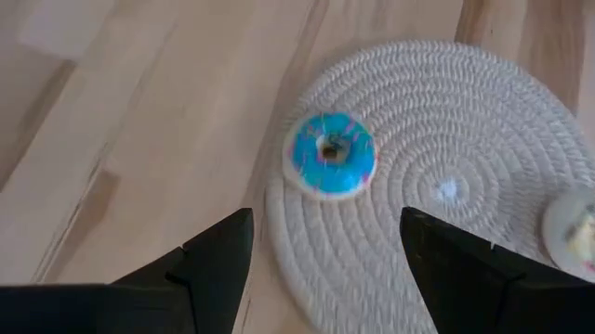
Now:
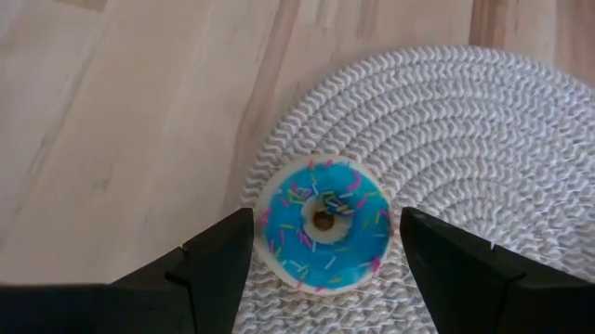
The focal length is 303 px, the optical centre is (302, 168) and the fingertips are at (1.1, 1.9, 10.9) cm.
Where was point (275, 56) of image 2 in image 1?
[310, 36]
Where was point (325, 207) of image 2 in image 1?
[331, 144]
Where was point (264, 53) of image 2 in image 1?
[301, 35]
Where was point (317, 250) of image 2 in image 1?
[327, 167]
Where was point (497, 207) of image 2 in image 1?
[458, 155]
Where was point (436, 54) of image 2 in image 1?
[428, 46]
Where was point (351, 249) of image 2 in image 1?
[350, 168]
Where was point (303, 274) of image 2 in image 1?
[318, 183]
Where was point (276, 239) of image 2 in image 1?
[300, 160]
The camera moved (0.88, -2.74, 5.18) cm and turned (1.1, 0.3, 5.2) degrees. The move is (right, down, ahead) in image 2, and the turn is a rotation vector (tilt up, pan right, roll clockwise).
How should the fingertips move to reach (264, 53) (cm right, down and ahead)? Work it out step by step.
Same point in image 1: (301, 35)
Lens distortion: small
Corrected for the turn = (301, 35) rotated by (-1.1, -0.3, -5.2) degrees = (288, 43)
Shift in x = 288 − 264 = 24 px
Pixels from centre = 288 − 302 = -14 px
Depth = (focal length × move right − pixels from centre × move ahead) / shift = (303 × 0.88 − (-14) × 5.18) / 24 = (266.64 − (-72.52)) / 24 = 339.16 / 24 = 14.1 cm
Right of the camera = (x − centre x) × depth / focal length = (264 − 302) × 14.1 / 303 = -1.8 cm
Down from the camera = (y − centre y) × depth / focal length = (53 − 168) × 14.1 / 303 = -5.4 cm
From the fingertips = (right, down, depth) − fingertips = (-1.8, -5.4, 14.1) − (1.1, 1.9, 10.9) = (-2.9, -7.3, 3.2) cm
Is that point where the fingertips would close? no
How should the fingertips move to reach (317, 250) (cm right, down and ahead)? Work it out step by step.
Same point in image 1: (327, 167)
Lens distortion: small
Corrected for the turn = (327, 167) rotated by (-1.1, -0.3, -5.2) degrees = (325, 171)
Shift in y = 171 − 250 = -79 px
Pixels from centre = 171 − 168 = 3 px
Depth = (focal length × move down − pixels from centre × move ahead) / shift = (303 × (-2.74) − 3 × 5.18) / (-79) = (-830.22 − 15.54) / (-79) = -845.76 / (-79) = 10.7 cm
Right of the camera = (x − centre x) × depth / focal length = (317 − 302) × 10.7 / 303 = 0.5 cm
Down from the camera = (y − centre y) × depth / focal length = (250 − 168) × 10.7 / 303 = 2.9 cm
From the fingertips = (right, down, depth) − fingertips = (0.5, 2.9, 10.7) − (1.1, 1.9, 10.9) = (-0.6, 1.0, -0.2) cm
Is that point where the fingertips would close? yes
